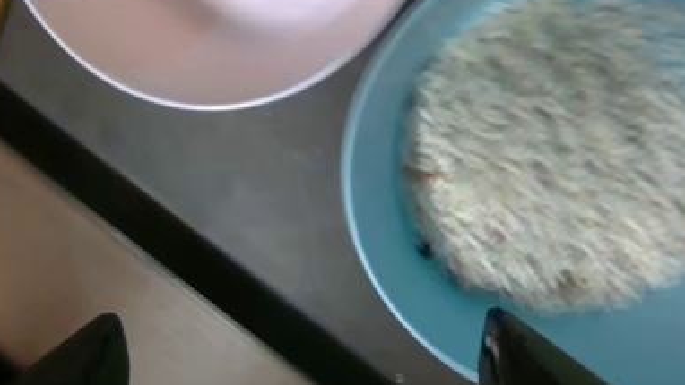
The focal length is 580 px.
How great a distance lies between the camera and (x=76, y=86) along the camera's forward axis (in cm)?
20.6

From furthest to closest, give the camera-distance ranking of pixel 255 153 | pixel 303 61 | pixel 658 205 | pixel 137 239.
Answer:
pixel 137 239 > pixel 255 153 > pixel 658 205 > pixel 303 61

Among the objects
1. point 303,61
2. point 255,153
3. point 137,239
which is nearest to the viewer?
point 303,61

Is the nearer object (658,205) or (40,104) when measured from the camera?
(658,205)

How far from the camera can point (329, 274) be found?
0.213m

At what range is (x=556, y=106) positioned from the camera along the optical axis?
0.575ft

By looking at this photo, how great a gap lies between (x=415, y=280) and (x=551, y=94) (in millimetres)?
68

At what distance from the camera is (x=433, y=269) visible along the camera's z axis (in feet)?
0.629

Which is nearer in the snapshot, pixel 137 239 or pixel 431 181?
pixel 431 181

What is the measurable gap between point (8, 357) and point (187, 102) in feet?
0.642

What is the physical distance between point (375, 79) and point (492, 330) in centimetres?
8.9

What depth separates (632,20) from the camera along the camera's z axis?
16.3 cm

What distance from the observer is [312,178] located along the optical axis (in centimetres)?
20.0

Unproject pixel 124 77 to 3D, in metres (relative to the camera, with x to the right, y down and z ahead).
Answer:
(-0.059, -0.031, 0.152)

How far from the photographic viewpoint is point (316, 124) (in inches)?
7.59

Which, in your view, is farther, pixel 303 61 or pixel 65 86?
pixel 65 86

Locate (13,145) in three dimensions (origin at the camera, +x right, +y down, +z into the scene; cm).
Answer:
(-12.9, -1.8, 21.6)

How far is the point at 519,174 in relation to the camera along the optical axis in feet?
0.606

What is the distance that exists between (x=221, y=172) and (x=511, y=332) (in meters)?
0.142

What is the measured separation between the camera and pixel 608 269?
0.190 metres

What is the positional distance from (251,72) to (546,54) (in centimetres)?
8.5

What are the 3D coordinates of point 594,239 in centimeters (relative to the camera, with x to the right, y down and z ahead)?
(7.7, 1.4, 18.8)

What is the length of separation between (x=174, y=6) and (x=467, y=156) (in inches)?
4.20
